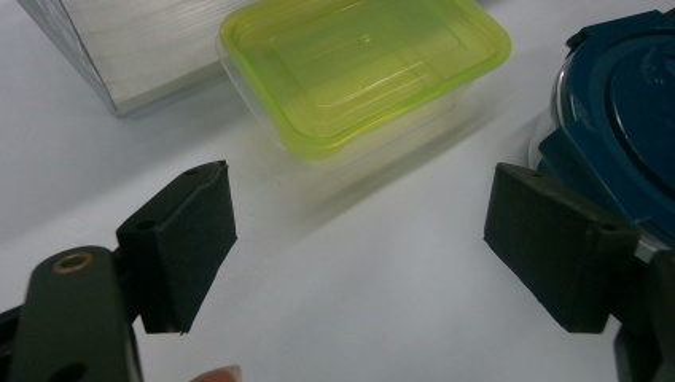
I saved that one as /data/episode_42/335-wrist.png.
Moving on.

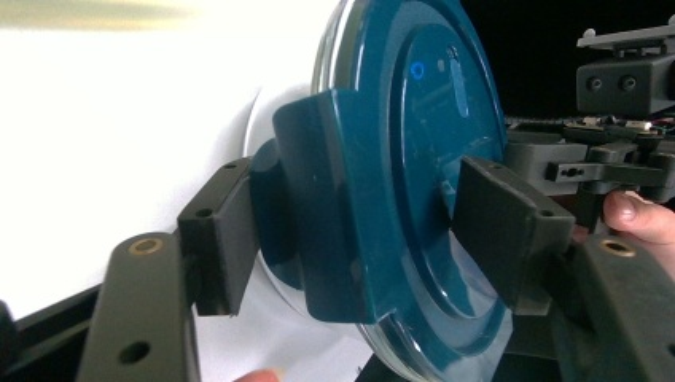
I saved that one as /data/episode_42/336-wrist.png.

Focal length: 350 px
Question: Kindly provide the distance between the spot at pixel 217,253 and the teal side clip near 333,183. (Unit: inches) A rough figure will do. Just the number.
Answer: 1

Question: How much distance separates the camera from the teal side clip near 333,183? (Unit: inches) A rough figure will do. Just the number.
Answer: 3

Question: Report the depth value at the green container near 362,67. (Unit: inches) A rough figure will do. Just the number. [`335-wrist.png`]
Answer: 8

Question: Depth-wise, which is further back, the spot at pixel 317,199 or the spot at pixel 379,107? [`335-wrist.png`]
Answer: spot at pixel 317,199

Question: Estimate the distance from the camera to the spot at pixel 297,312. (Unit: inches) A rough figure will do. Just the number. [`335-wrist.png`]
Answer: 7

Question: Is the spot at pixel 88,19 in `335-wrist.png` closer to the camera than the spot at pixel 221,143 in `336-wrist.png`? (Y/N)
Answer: N

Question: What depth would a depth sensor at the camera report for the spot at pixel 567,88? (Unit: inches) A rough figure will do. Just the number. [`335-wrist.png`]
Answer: 6

